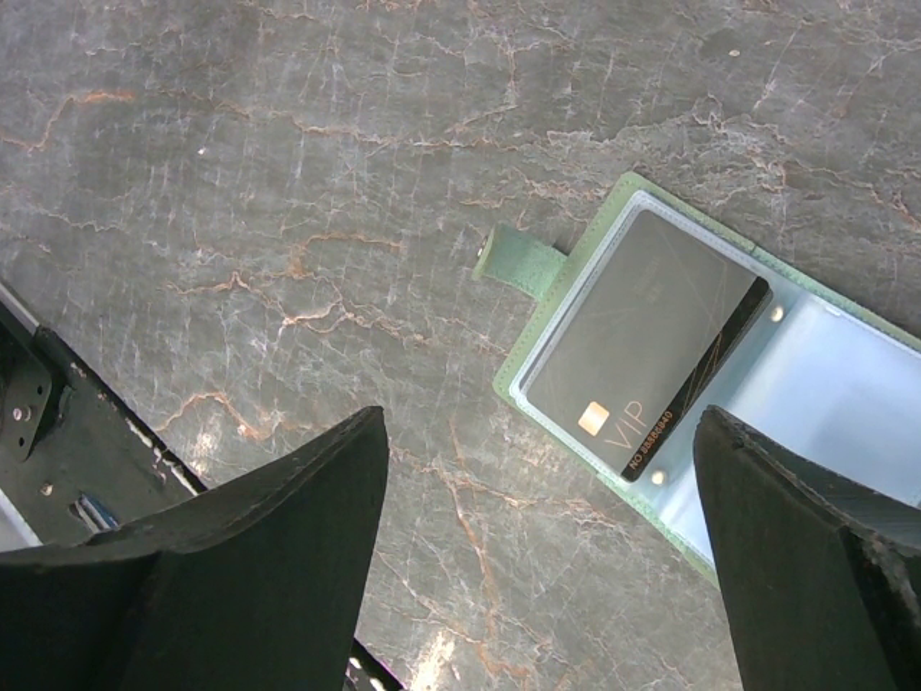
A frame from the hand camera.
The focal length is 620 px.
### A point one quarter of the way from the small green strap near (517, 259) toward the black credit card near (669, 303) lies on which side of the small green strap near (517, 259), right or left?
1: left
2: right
2

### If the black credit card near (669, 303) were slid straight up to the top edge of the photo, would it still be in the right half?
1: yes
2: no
1

